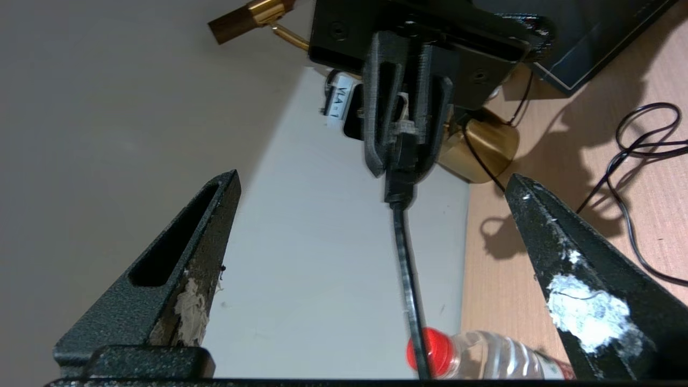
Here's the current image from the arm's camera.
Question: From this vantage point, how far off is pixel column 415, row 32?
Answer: about 17.5 centimeters

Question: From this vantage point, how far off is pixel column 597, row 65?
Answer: about 50.9 centimeters

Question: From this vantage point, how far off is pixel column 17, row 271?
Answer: about 34.9 centimeters

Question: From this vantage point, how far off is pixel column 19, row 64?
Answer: about 42.1 centimeters

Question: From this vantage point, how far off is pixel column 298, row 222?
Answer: about 50.3 centimeters

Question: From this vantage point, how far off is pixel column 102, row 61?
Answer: about 47.1 centimeters

